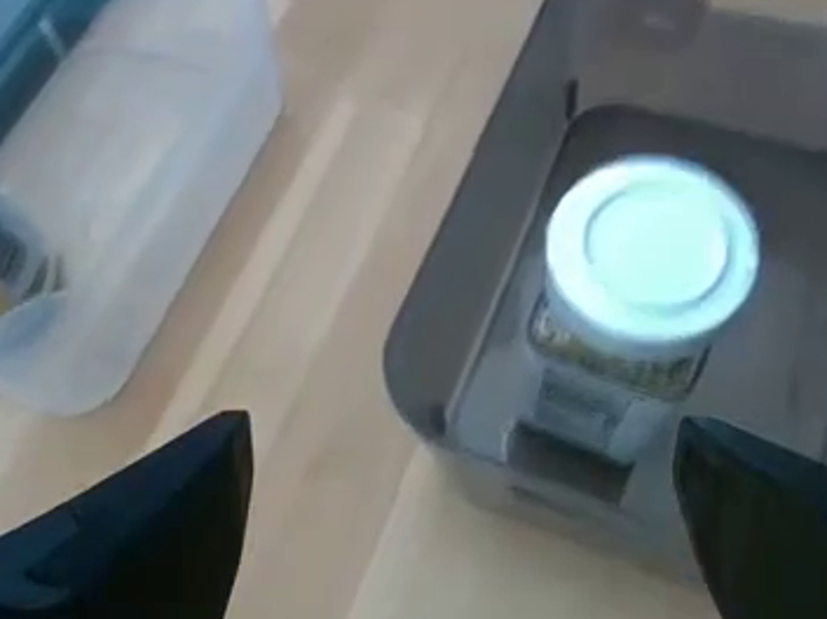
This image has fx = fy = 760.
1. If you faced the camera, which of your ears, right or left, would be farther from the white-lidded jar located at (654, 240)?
Right
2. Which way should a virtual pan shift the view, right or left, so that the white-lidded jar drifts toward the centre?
Right
